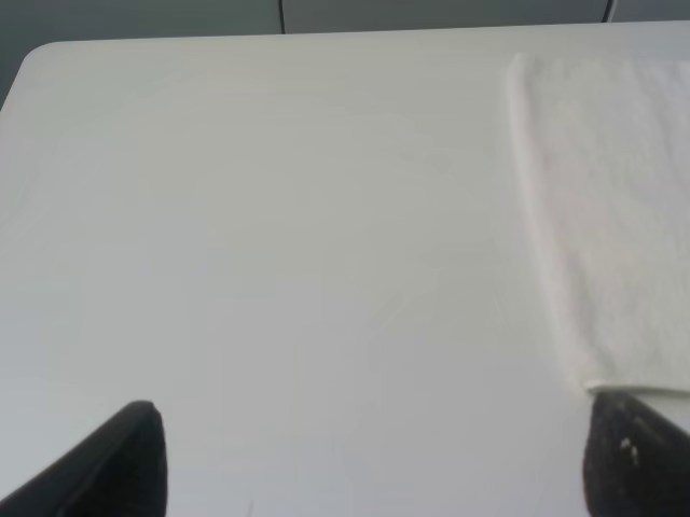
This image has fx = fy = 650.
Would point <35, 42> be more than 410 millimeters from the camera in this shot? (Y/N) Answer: Y
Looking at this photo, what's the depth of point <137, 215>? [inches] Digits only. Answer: 19.7
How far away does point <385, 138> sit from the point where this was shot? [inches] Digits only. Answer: 22.0
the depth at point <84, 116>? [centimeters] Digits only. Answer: 57.3
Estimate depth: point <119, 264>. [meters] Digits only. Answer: 0.469
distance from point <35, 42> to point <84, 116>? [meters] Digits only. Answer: 0.269
